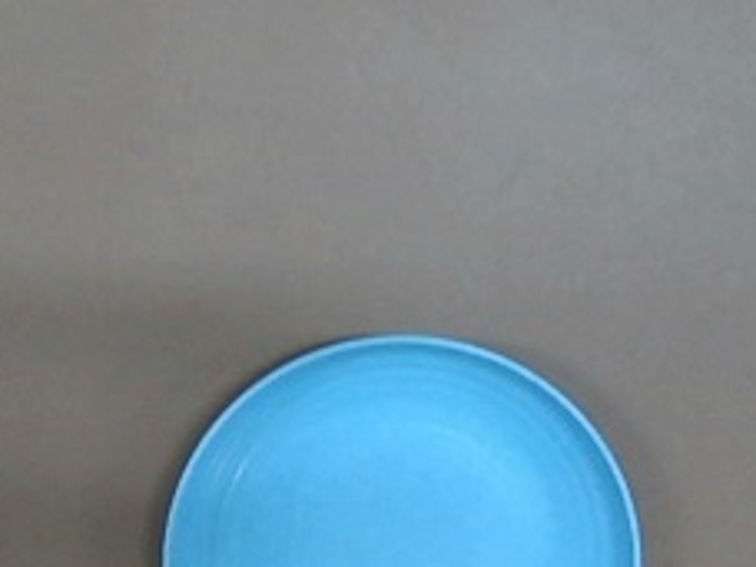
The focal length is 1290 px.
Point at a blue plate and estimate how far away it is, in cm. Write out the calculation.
Position in the image: (406, 565)
Opposite edges: (167, 565), (638, 565)
Size in the image = 638 - 167 = 471 px
True size ≈ 19.5 cm
Depth = focal length × true size / size in the image = 1290 × 19.5 / 471 = 53.4 cm
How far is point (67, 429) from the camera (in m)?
0.541
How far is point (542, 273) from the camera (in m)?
0.535
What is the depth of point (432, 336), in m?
0.538
